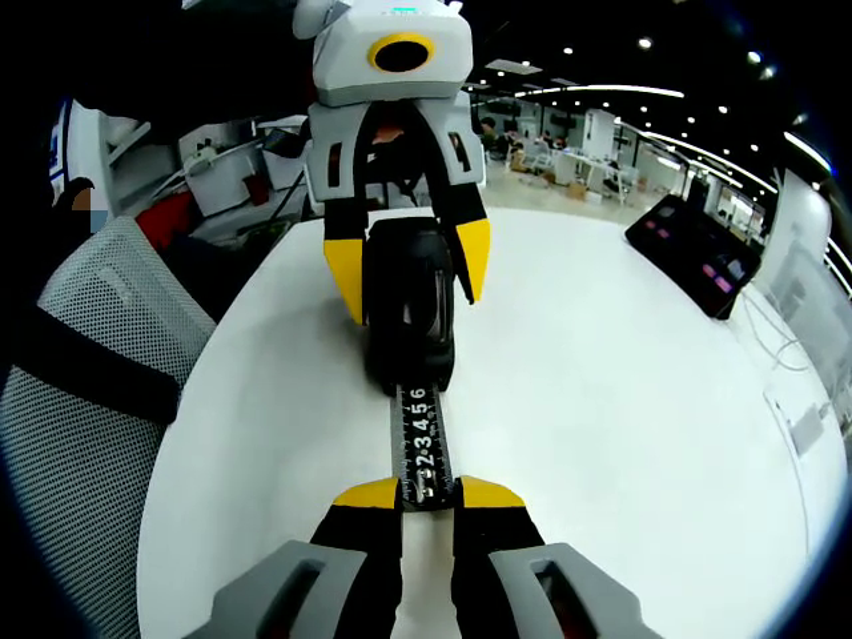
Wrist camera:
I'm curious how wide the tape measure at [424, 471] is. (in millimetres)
Approximately 25 millimetres.
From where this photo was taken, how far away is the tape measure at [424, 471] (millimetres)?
Approximately 121 millimetres.
